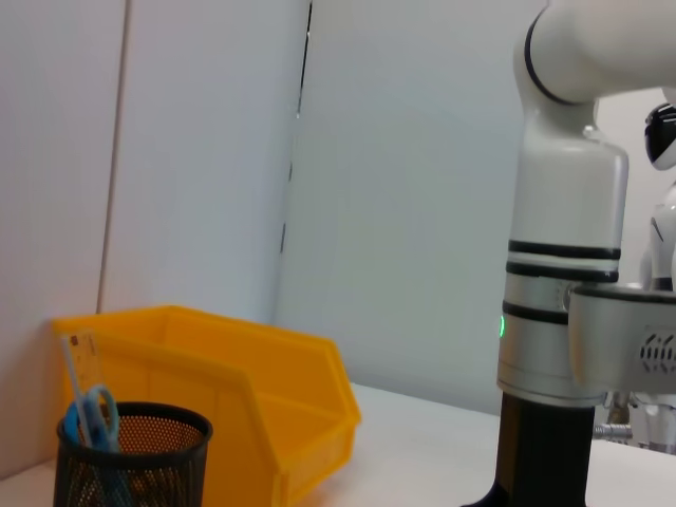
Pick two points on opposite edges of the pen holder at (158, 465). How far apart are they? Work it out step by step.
Real span ≈ 7.5 cm
Edges: (58, 454), (206, 454)
Span in pixels = 206 - 58 = 148 px
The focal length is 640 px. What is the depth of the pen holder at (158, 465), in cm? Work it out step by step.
Distance from the camera = focal length × real span / span in pixels = 640 × 7.5 / 148 = 32.4 cm
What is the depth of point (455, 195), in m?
0.871
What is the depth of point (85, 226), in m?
0.550
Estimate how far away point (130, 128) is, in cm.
58.8
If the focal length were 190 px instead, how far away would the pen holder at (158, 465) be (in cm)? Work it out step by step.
Distance from the camera = focal length × real span / span in pixels = 190 × 7.5 / 148 = 9.6 cm
